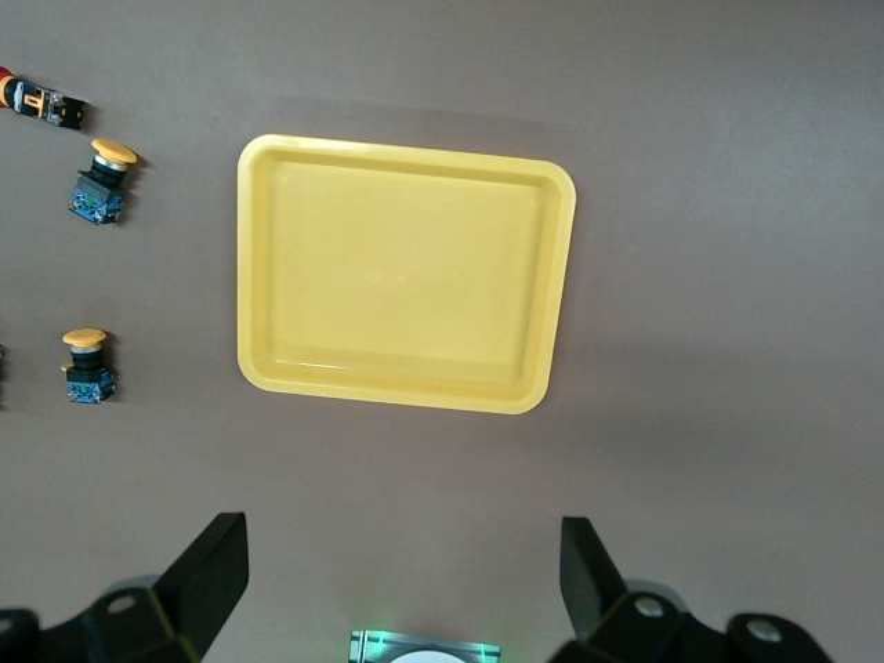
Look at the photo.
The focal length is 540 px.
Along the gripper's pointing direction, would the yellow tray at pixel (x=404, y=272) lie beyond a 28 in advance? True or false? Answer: False
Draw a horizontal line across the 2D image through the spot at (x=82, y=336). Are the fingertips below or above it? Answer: Below
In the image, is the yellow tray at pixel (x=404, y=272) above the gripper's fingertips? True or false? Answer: True
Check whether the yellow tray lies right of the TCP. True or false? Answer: False
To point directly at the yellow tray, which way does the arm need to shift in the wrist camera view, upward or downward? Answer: up
